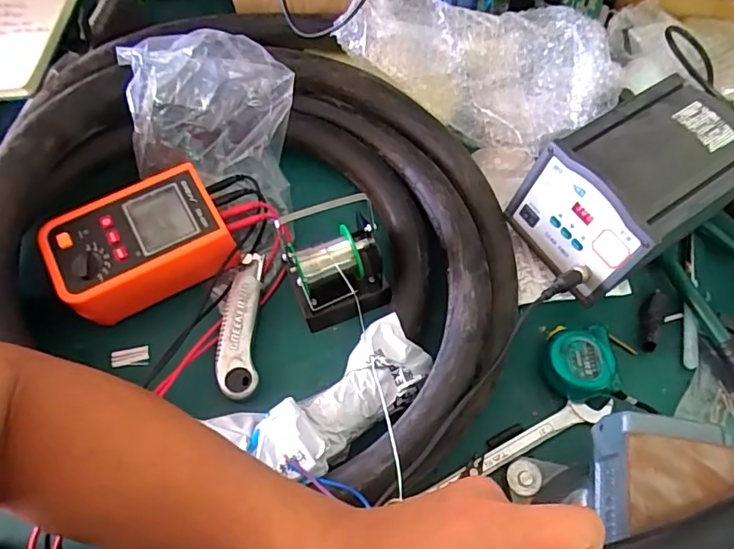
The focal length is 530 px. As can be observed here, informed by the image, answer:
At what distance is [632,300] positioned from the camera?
0.531 meters

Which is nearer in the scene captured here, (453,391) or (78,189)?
(453,391)

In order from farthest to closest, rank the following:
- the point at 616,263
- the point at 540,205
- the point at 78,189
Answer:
the point at 78,189 > the point at 540,205 > the point at 616,263

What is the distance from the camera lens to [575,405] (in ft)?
1.581

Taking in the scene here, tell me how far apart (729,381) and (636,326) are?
9.7cm

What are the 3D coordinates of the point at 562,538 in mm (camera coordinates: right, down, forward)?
(73, 98, 187)

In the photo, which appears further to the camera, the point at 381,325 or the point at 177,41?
the point at 177,41

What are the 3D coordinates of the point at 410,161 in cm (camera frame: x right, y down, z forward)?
(4.8, -12.1, 56.6)

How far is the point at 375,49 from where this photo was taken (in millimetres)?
610

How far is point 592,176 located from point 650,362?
20.3 cm

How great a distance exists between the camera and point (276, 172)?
0.588m

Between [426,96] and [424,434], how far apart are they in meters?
0.390

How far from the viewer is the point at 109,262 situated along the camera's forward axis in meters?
0.501

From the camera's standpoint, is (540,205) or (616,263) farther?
(540,205)

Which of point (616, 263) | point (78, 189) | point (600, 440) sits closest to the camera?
point (600, 440)

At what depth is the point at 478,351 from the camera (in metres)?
0.434

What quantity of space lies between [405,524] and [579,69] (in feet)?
1.713

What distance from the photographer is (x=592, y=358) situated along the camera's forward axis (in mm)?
470

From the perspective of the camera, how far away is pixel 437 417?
40.0 centimetres

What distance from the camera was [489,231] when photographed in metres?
0.527

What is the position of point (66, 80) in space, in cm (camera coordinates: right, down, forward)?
(-31.8, -20.6, 58.7)

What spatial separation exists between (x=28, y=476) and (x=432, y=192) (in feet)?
1.333

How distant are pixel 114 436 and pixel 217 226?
0.285 metres
